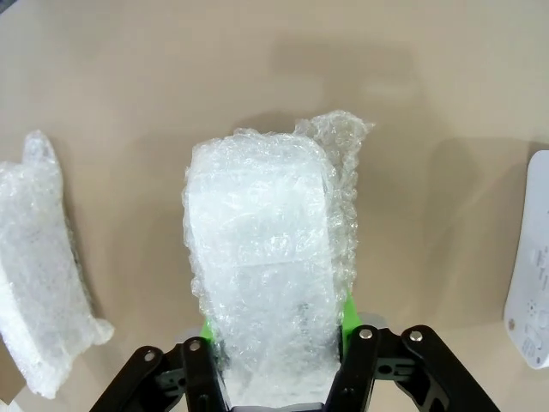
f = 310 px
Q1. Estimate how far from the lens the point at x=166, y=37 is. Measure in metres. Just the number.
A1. 0.158

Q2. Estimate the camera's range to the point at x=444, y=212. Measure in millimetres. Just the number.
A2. 171

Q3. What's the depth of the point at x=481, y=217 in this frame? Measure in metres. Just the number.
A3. 0.169

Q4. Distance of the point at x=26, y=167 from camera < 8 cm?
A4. no

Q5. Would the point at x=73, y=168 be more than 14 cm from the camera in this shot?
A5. yes

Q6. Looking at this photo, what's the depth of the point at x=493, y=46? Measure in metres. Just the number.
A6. 0.136

